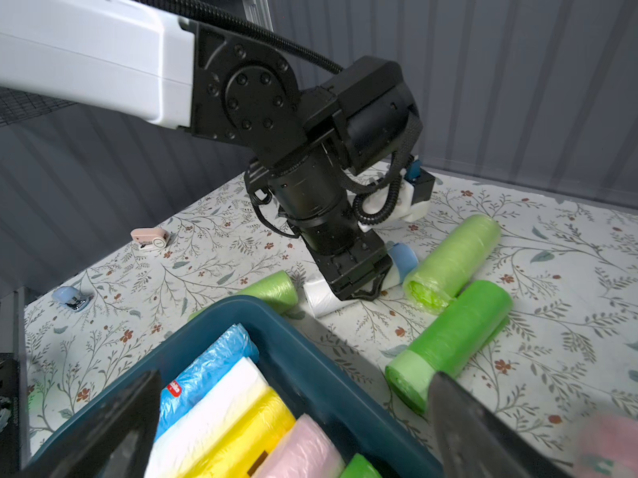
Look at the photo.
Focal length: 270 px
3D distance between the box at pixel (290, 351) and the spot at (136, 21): 26.4 cm
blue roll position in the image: (211, 366)
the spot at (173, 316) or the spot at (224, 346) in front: The spot at (224, 346)
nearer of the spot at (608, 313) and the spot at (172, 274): The spot at (608, 313)
